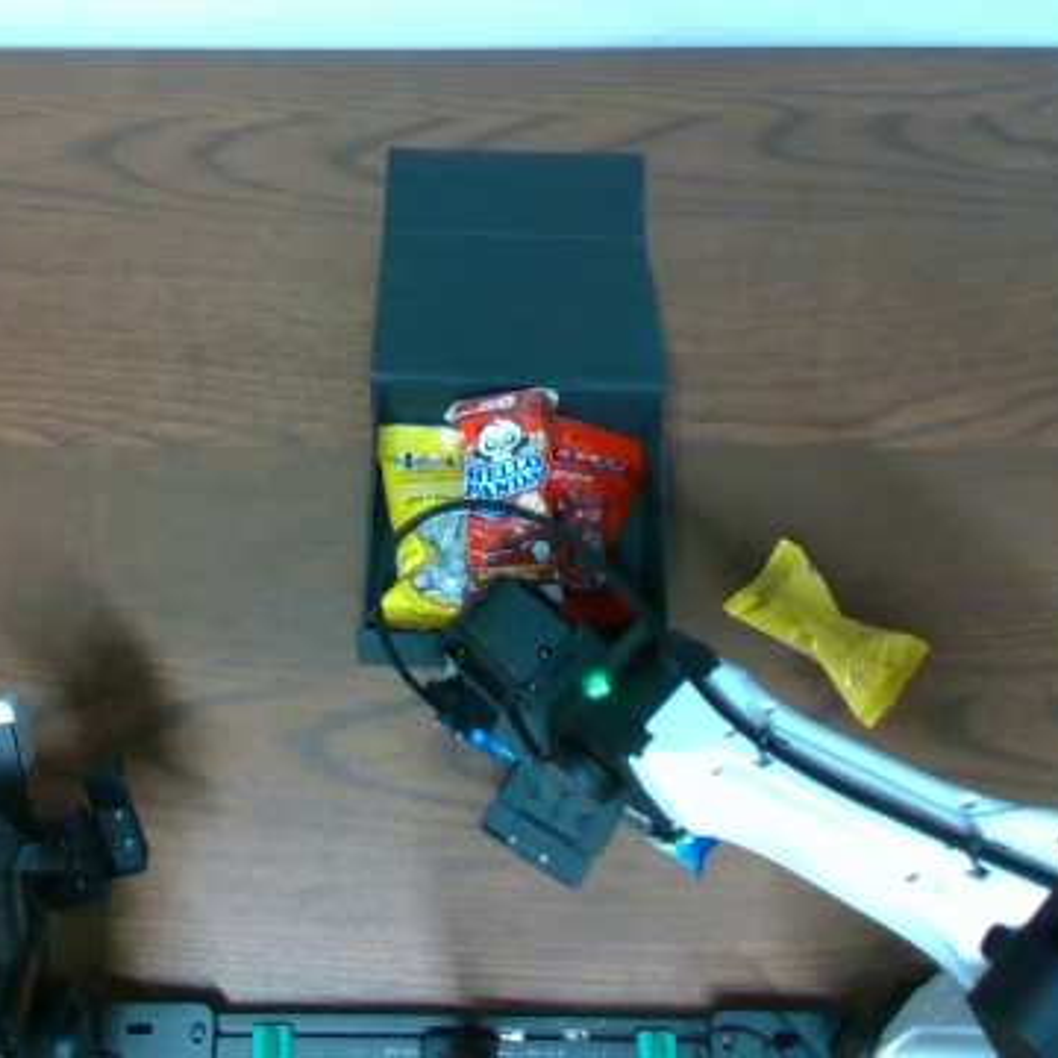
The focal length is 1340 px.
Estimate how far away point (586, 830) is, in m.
0.762
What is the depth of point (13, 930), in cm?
60.9
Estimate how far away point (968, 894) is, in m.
0.451
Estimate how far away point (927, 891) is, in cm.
46.1
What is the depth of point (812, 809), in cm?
50.9
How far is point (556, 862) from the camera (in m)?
0.783
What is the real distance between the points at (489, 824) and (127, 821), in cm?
20.8
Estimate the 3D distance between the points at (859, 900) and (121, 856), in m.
0.403
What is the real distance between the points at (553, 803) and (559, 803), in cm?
0.3
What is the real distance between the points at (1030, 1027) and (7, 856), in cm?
41.1
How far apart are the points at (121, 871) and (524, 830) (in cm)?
23.1
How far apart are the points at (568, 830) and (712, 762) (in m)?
0.227
